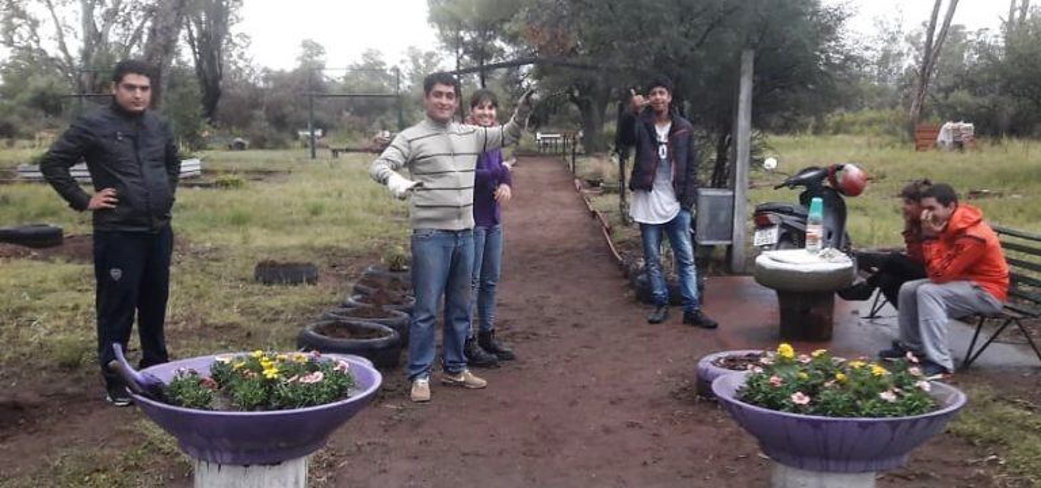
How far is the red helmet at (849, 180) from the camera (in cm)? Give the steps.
Edges: (830, 179), (868, 179)
Physical size: about 25.7 cm
Size in the image = 868 - 830 = 38 px
Focal length: about 980 px
Distance = focal length * physical size / size in the image = 980 * 25.7 / 38 = 662.8 cm
